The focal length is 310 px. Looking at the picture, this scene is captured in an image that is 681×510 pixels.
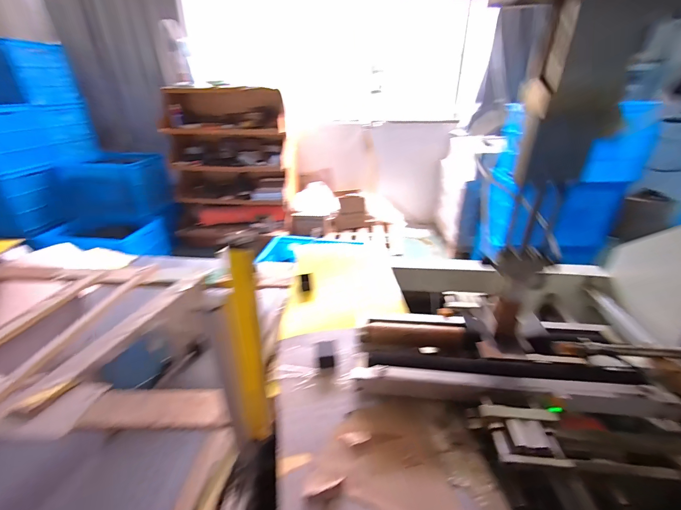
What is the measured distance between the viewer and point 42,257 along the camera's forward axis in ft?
4.246

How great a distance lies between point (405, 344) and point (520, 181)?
0.419 m

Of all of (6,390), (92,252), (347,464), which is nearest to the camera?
(347,464)

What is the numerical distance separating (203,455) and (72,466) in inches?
11.01

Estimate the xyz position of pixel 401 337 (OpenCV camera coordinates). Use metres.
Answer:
(0.139, 0.187, 0.705)

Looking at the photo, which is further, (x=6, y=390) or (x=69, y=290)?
(x=69, y=290)

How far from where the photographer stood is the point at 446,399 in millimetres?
578

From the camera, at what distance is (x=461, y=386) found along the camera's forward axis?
585mm

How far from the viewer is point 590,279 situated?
986 mm

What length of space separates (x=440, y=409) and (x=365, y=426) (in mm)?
140

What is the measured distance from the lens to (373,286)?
94.6 cm

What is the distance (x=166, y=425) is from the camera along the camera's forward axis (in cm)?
61.1

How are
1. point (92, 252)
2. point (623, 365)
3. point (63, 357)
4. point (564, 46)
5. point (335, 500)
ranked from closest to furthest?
point (564, 46)
point (335, 500)
point (623, 365)
point (63, 357)
point (92, 252)

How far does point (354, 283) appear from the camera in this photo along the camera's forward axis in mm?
974

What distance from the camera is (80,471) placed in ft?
2.243

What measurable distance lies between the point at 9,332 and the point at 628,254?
178.0 cm

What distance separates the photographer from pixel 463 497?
0.459 m

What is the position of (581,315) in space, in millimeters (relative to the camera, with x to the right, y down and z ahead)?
(748, 188, 963)

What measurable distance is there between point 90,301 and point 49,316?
230mm

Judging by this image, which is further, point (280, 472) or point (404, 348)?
point (404, 348)

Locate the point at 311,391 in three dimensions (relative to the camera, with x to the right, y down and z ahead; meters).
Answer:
(-0.058, 0.274, 0.620)

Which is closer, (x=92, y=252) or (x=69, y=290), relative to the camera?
(x=69, y=290)

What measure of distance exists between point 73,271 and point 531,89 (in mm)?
1418
